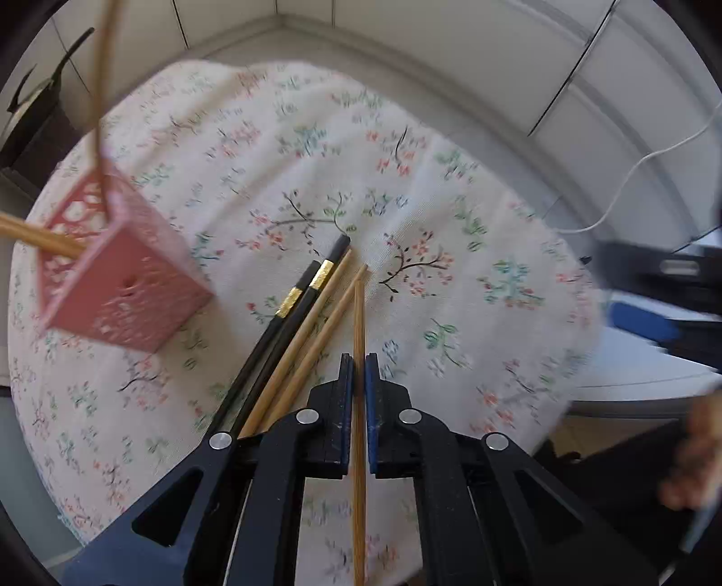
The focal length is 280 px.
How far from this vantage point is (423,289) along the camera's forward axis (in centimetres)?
18.2

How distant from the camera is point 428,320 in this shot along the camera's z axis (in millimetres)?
176

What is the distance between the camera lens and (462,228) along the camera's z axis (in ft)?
0.641

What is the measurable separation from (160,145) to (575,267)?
1.373 ft

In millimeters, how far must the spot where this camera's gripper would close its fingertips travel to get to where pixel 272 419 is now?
69

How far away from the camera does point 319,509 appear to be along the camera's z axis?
0.137 metres

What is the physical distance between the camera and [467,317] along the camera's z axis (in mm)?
178

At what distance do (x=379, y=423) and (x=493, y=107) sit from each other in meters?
0.726

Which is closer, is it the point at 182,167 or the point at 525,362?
the point at 525,362

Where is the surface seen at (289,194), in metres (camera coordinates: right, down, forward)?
(-0.053, -0.074, 0.192)

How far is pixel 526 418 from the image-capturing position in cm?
15.8

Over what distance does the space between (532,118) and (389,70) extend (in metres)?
0.468

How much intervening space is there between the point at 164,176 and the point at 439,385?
0.940 feet

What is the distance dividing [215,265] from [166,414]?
4.41 inches

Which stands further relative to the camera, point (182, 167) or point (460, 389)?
point (182, 167)

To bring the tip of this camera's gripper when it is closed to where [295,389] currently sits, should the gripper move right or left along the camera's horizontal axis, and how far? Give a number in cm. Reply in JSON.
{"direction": "left", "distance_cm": 3.8}

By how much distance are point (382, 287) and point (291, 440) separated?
0.125 metres

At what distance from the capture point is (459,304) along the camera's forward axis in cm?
18.0

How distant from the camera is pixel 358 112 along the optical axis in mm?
224

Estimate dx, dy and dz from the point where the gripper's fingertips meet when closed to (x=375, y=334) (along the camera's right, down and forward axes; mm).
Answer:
(9, -10, 41)

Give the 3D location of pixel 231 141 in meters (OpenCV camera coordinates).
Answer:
(-0.118, -0.140, 0.206)

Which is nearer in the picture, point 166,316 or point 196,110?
point 166,316

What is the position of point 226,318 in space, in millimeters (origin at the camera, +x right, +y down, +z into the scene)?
(-87, 15, 167)

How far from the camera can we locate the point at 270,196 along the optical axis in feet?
0.627

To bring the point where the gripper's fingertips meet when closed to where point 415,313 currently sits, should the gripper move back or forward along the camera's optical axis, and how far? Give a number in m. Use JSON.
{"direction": "forward", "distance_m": 0.046}

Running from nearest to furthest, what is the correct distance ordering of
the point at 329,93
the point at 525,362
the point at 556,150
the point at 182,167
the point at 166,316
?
the point at 166,316 < the point at 525,362 < the point at 182,167 < the point at 329,93 < the point at 556,150

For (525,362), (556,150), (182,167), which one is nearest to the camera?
(525,362)
